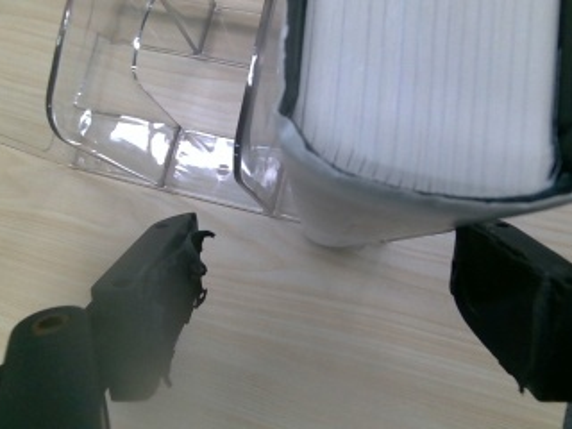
| distance from camera to the surface at (45, 286) | 28.1 cm |
| depth at the surface at (270, 381) | 25.6 cm |
| distance from camera to the surface at (77, 195) | 28.4 cm |
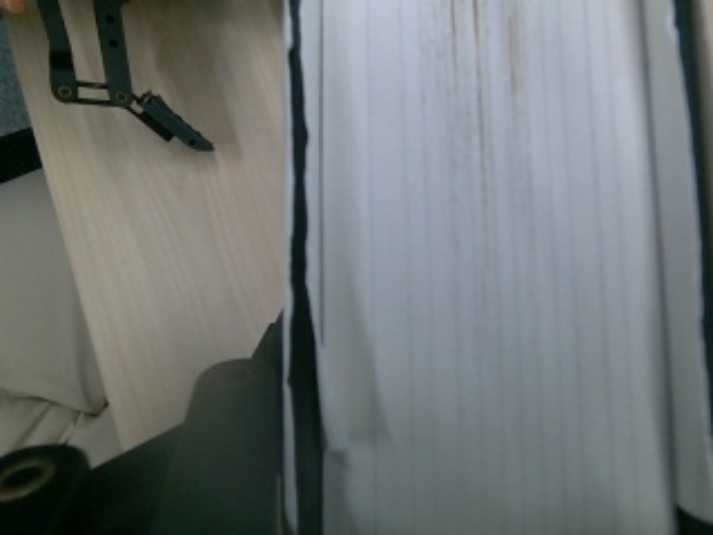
| distance from camera to the surface at (264, 469) | 5.8 cm |
| depth at the surface at (108, 161) | 28.6 cm |
| distance from camera to the surface at (152, 495) | 6.3 cm |
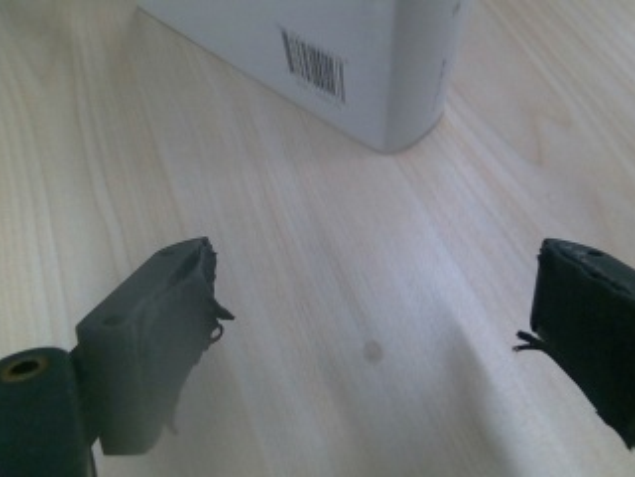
| distance from camera to the surface at (574, 221) | 14.7 cm |
| depth at the surface at (516, 88) | 17.3 cm |
| distance from camera to the surface at (411, 452) | 12.3 cm |
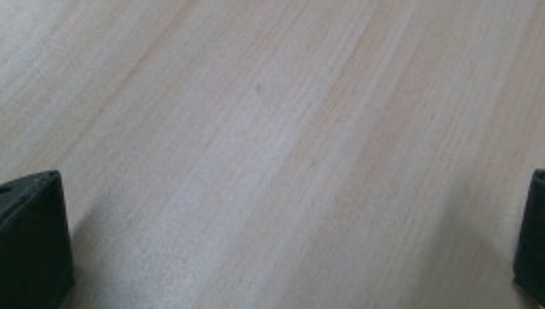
| distance from camera to the surface at (473, 9) | 13.6 cm |
| depth at the surface at (503, 101) | 12.2 cm |
| distance from camera to the surface at (209, 41) | 12.6 cm |
